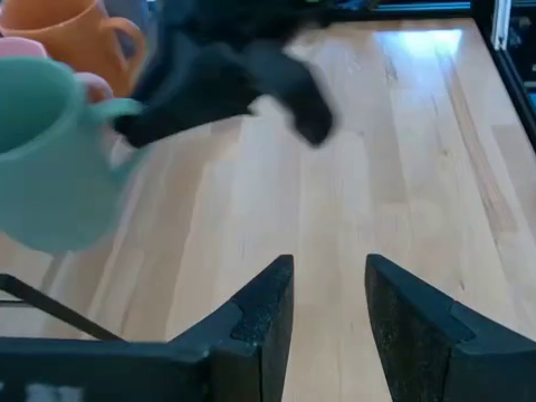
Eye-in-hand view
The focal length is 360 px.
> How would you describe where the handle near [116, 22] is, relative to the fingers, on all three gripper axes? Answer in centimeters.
left: 17.0 cm, up: 9.9 cm, forward: 25.9 cm
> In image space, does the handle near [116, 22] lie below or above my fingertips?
above
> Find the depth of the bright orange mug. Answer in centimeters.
roughly 29.9 cm
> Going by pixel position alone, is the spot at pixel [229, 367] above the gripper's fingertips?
no
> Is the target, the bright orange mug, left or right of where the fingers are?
left
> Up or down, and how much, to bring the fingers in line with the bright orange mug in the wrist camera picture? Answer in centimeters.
up: 9.4 cm
